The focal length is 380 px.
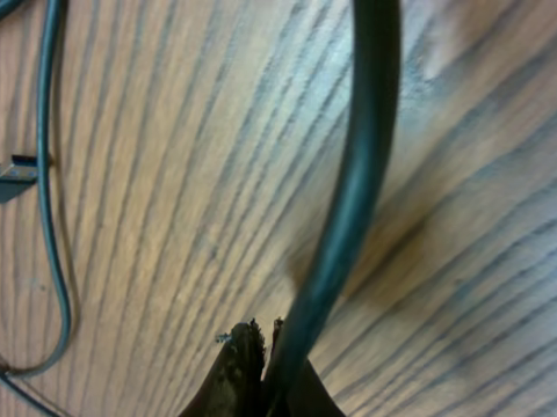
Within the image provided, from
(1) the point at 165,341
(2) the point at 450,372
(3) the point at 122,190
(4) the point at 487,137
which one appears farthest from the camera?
(1) the point at 165,341

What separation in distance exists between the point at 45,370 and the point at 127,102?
16.5 cm

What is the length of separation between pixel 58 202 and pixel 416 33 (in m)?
0.138

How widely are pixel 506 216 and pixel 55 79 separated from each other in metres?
0.140

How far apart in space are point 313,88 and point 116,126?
0.222ft

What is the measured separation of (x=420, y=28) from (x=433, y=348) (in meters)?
0.084

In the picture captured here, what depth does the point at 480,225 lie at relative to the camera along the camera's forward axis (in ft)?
0.296

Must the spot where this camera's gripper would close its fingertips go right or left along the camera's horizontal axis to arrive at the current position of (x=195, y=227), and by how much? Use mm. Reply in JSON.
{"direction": "left", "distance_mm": 26}

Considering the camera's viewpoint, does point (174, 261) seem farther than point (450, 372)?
Yes

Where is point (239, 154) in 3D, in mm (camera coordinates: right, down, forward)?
(-11, -15, 108)

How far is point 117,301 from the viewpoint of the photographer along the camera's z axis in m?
0.155

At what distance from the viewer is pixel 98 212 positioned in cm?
14.0

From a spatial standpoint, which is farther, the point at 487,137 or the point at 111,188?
the point at 111,188

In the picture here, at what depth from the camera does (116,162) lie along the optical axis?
0.417ft

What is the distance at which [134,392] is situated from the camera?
0.176 m

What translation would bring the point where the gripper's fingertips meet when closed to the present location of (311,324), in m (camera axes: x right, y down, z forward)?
(0.009, -0.009, -0.013)

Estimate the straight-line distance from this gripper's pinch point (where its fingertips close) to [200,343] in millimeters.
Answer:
60

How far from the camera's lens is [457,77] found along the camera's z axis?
0.266 feet

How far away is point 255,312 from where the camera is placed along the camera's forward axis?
12.8 centimetres

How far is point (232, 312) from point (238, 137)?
0.205 feet

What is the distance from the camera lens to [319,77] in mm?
92

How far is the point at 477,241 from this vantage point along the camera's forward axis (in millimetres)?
92

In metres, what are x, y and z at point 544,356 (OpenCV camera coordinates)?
(0.068, 0.038, 0.096)

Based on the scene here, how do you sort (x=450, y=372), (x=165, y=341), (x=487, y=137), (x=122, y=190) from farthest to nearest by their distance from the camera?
(x=165, y=341), (x=122, y=190), (x=450, y=372), (x=487, y=137)

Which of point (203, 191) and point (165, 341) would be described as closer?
point (203, 191)

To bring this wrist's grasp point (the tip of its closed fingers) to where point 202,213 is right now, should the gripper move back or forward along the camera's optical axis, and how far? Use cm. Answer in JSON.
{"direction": "forward", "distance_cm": 2.6}

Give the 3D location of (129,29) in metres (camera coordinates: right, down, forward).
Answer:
(-0.043, -0.052, 0.107)
